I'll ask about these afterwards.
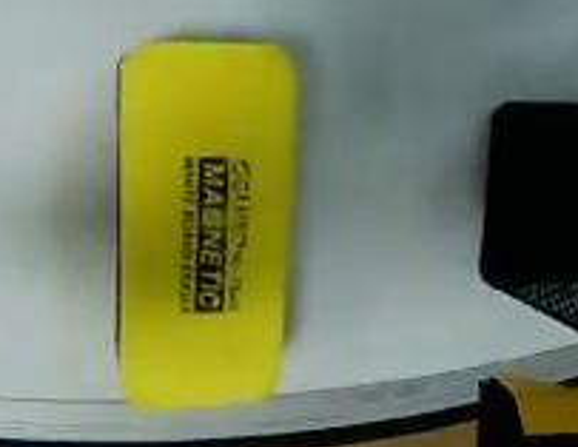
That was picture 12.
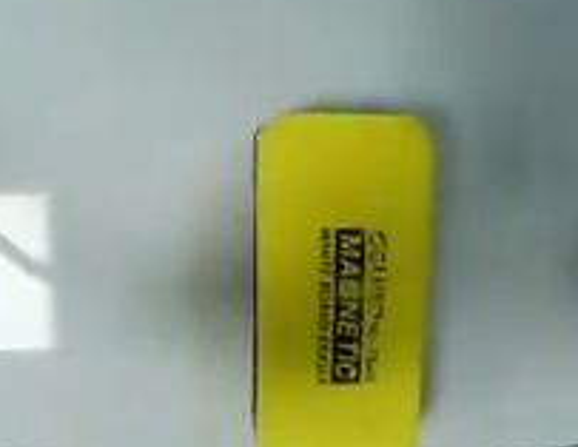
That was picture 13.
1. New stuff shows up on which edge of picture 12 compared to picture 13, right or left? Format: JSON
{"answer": "right"}
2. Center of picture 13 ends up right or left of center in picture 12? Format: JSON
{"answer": "left"}
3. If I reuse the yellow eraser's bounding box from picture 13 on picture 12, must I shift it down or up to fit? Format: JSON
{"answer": "up"}
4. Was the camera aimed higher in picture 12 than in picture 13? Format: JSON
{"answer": "no"}
